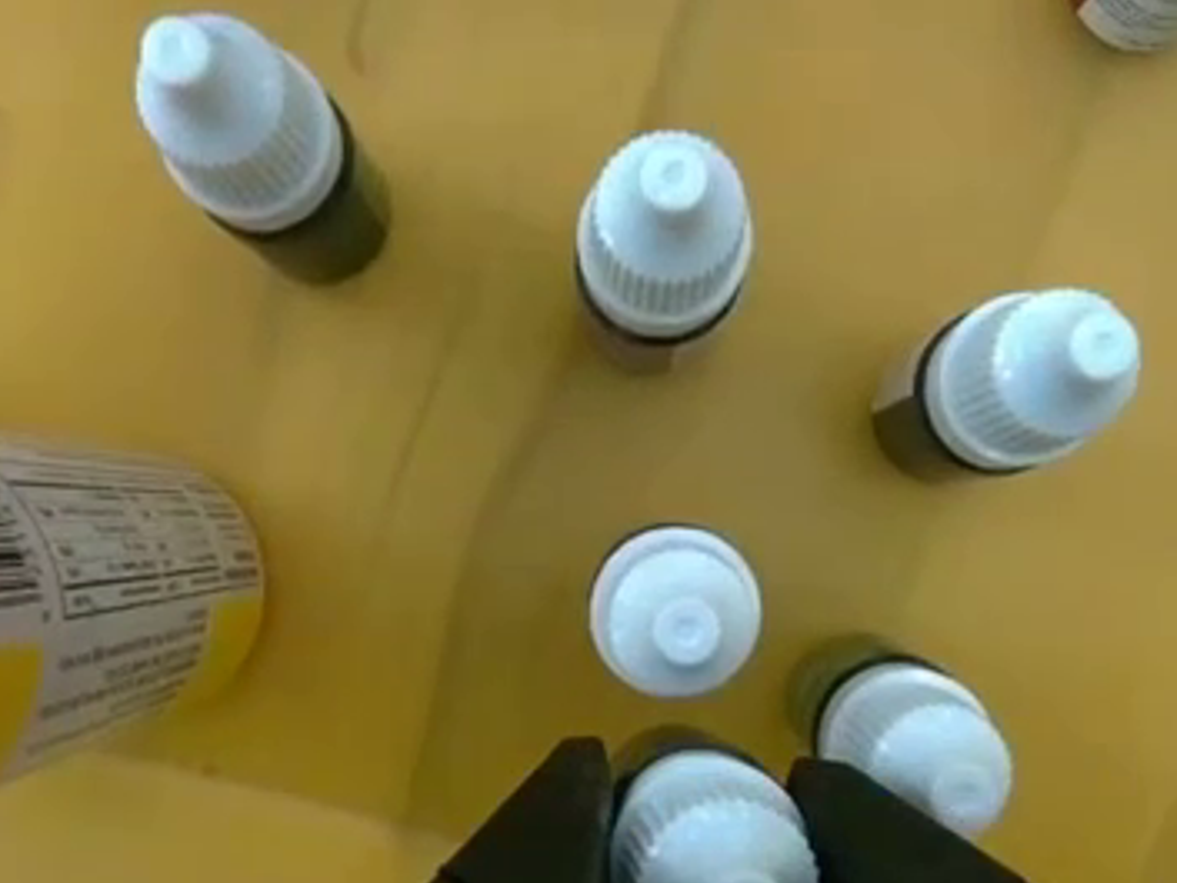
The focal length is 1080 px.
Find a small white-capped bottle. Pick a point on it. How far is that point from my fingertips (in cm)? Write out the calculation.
Where the fingertips would meet: at (713, 795), depth ≈ 11.0 cm
Small white-capped bottle: at (1015, 381), depth ≈ 10.1 cm
Ahead = object depth - fingertip depth = 10.1 - 11.0 = -0.9 cm
Right of the fingertips ≈ 2.8 cm
Down from the fingertips ≈ -4.0 cm
Straight-line distance = sqrt(ahead^2 + right^2 + down^2) = sqrt((-0.9)^2 + 2.8^2 + (-4.0)^2) = 5.0 cm
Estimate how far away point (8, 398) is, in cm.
14.4
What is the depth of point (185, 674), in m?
0.121
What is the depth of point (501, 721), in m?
0.147
